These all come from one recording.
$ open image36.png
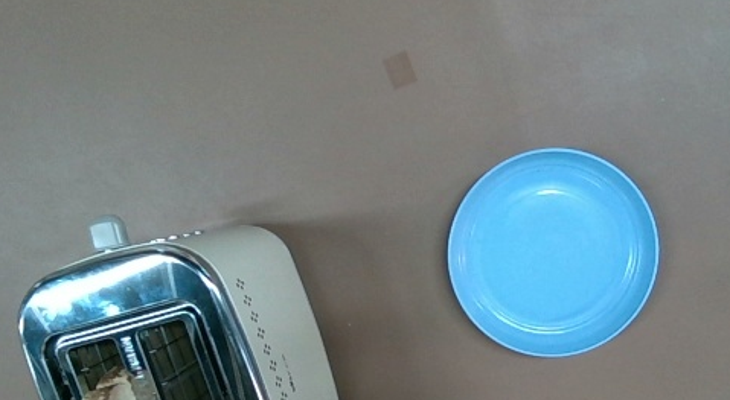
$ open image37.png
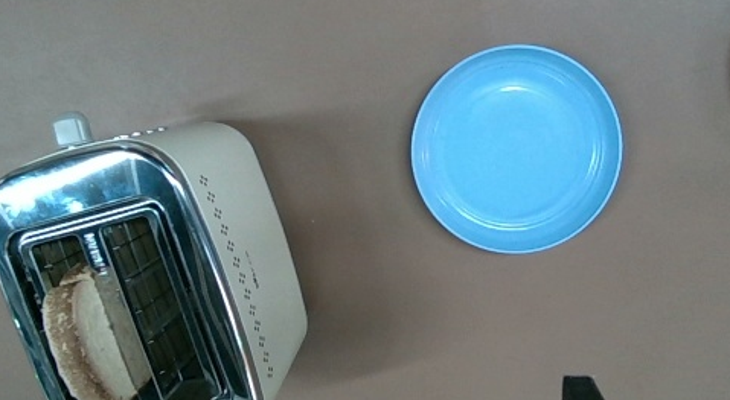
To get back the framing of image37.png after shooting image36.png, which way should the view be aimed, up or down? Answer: Down.
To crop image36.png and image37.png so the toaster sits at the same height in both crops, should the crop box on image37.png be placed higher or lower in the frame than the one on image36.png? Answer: Higher.
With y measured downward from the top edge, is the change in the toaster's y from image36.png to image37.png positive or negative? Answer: Negative.
